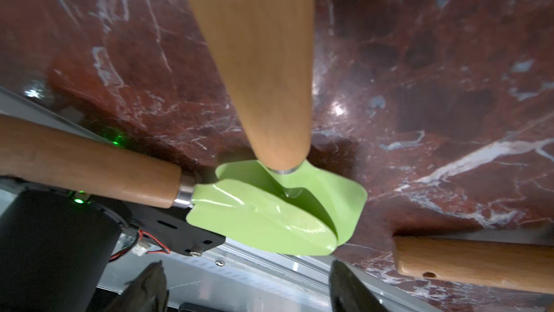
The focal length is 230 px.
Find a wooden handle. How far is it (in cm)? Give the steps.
Location: (11, 146)
Edges: (66, 188), (78, 136)
Size in the image = sqrt((78 - 66)^2 + (188 - 136)^2) = 53 px
Physical size: about 2.2 cm
Distance = focal length * physical size / size in the image = 230 * 2.2 / 53 = 9.5 cm
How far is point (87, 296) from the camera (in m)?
0.140
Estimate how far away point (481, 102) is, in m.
0.076
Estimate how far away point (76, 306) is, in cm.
13.4
